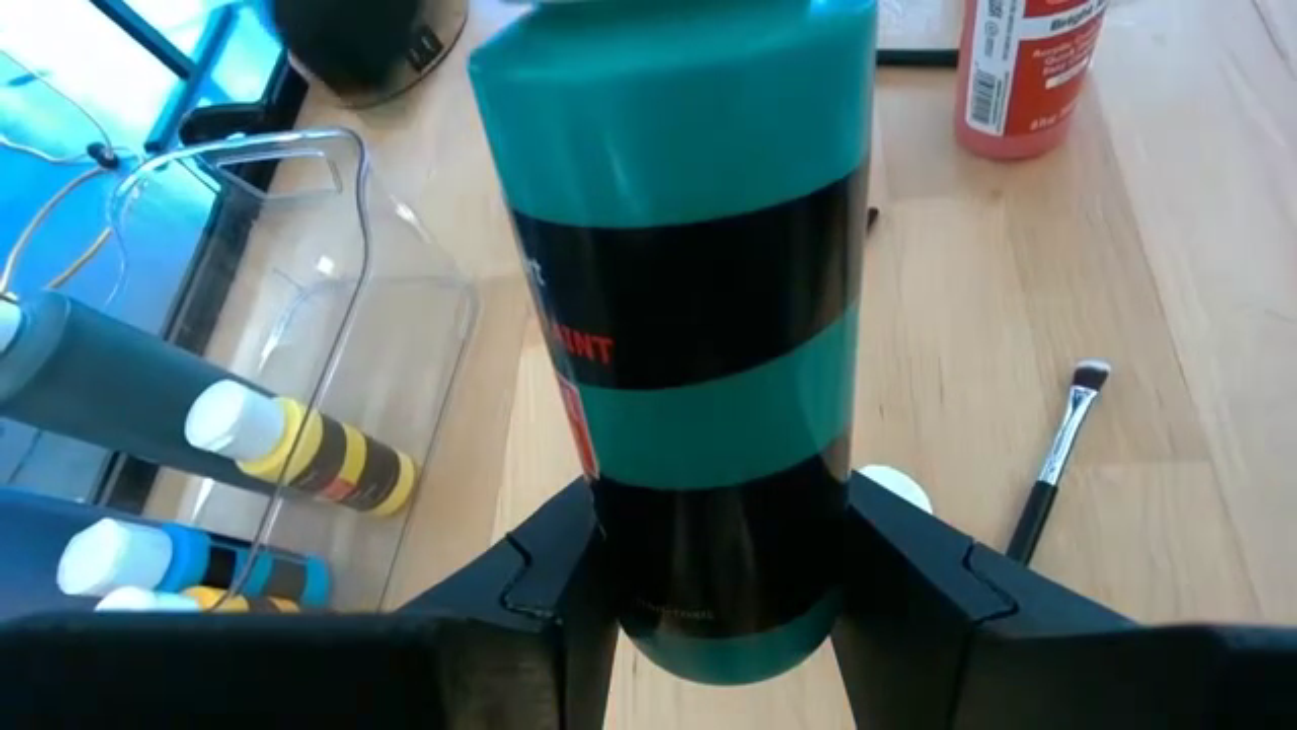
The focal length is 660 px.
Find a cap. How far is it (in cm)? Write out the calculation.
Location: (118, 550)
Edges: (114, 520), (114, 589)
Apparent span = 589 − 520 = 69 px
Physical span ≈ 2.4 cm
Depth = focal length × physical span / apparent span = 660 × 2.4 / 69 = 23.0 cm
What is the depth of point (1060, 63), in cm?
25.0
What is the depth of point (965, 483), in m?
0.25
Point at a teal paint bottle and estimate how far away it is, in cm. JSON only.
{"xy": [673, 108], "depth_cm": 5.0}
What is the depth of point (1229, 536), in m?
0.21
